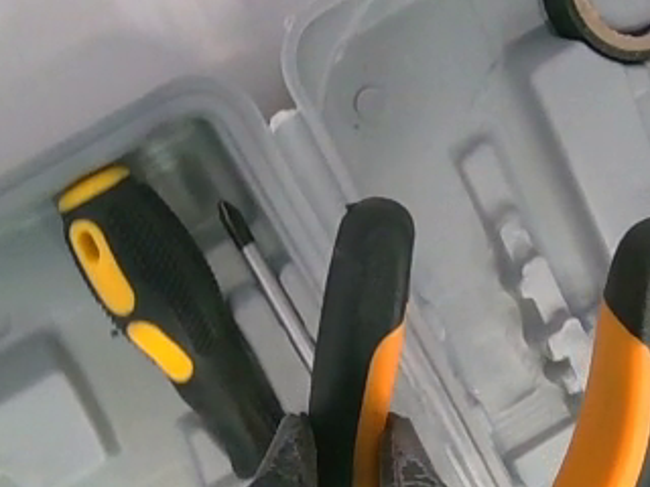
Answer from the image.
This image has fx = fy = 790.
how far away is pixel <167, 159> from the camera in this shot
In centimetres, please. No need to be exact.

About 19 centimetres from the camera.

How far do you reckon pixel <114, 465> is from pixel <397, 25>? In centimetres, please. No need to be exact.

About 13 centimetres apart.

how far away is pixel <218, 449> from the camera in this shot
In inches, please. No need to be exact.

The camera is 8 inches from pixel <218, 449>.

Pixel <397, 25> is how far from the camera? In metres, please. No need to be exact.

Looks like 0.20 metres.

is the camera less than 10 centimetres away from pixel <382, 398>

No.

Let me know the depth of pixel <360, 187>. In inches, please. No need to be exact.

Around 8 inches.

